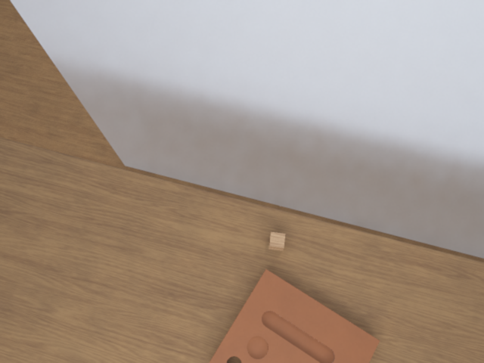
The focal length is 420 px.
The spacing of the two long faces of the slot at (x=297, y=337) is 0.026 m.
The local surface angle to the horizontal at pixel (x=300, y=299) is 0°.
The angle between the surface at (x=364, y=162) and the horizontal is 90°.
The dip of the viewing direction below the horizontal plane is 70°.
